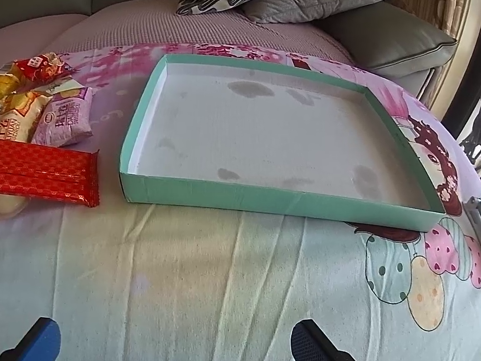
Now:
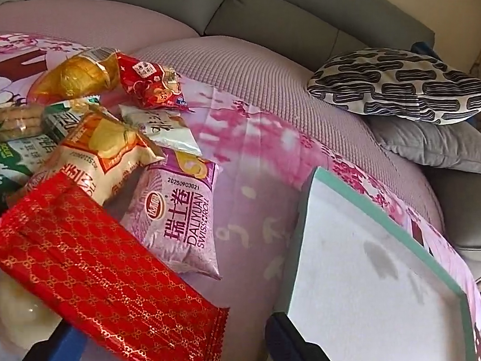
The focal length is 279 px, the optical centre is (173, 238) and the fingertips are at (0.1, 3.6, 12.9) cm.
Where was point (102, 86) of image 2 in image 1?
[16, 85]
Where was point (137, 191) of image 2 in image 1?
[42, 117]
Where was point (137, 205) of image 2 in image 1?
[41, 122]
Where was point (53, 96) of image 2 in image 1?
out of view
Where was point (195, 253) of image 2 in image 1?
[74, 128]
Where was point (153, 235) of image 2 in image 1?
[50, 129]
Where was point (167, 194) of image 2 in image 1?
[55, 110]
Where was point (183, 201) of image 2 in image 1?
[64, 109]
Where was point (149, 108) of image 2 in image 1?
[47, 81]
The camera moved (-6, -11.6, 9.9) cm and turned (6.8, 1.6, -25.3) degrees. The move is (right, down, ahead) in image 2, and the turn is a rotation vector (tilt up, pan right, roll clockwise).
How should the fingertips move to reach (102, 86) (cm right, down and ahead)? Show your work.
Same point in image 1: (16, 85)
Lens distortion: too large to triangulate
Depth ≈ 24.0 cm
Right of the camera ≈ -7.1 cm
Down from the camera ≈ -15.0 cm
From the fingertips = (right, down, depth) - fingertips = (-7.1, -15.0, 24.0) - (0.1, 3.6, 12.9) = (-7.2, -18.6, 11.1) cm
Between the fingers? no
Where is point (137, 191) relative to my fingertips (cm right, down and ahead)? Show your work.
Same point in image 1: (42, 117)
Lens distortion: too large to triangulate
Depth ≈ 15.7 cm
Right of the camera = (x - centre x) · depth / focal length = (137 - 173) · 15.7 / 279 = -2.0 cm
Down from the camera = (y - centre y) · depth / focal length = (191 - 238) · 15.7 / 279 = -2.6 cm
From the fingertips = (right, down, depth) - fingertips = (-2.0, -2.6, 15.7) - (0.1, 3.6, 12.9) = (-2.1, -6.2, 2.8) cm
Between the fingers? no
